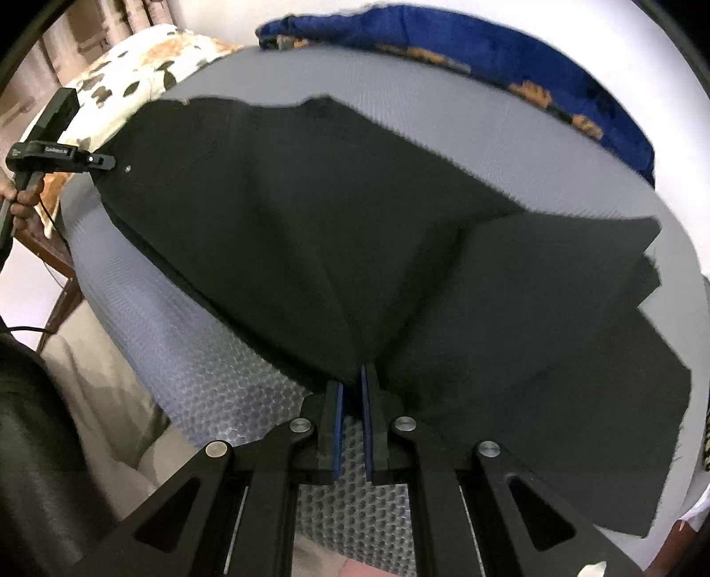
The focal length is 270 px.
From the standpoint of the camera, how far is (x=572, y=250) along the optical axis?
0.167m

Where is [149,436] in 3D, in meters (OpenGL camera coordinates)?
(-0.134, -0.089, -0.125)

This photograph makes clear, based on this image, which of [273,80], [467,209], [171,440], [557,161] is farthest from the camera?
[273,80]

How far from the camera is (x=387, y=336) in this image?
14.7 cm

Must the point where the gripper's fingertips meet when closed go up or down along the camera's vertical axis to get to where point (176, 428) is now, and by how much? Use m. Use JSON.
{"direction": "down", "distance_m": 0.039}

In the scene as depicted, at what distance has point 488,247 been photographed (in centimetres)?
16.4

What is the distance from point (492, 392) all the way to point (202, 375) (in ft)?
0.538

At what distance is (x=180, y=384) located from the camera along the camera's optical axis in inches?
5.26

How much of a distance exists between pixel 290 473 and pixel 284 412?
0.070 m

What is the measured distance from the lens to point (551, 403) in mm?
127

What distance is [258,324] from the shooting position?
0.147 metres

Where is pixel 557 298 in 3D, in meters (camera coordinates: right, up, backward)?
(0.142, 0.001, -0.153)

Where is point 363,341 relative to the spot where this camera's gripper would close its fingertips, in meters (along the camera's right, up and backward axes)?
(0.004, 0.014, -0.016)

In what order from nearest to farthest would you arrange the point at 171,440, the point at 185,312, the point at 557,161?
the point at 171,440, the point at 185,312, the point at 557,161

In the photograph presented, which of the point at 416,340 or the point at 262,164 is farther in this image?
the point at 262,164

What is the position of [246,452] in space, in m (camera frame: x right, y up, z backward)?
(-0.033, -0.047, -0.070)

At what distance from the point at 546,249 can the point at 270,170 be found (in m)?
0.221

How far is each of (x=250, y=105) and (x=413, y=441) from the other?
342mm

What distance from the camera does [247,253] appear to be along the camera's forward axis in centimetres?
16.4

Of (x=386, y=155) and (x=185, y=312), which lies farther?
(x=386, y=155)

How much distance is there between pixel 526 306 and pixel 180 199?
272 millimetres

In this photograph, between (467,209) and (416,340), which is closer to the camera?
(416,340)

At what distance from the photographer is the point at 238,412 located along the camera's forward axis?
0.423 ft

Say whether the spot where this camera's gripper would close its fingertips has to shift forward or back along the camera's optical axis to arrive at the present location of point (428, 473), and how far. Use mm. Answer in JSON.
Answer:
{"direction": "back", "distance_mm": 70}

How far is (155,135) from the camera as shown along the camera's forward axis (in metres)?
0.224

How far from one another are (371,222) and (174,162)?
0.681 feet

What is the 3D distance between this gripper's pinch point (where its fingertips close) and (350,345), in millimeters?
19
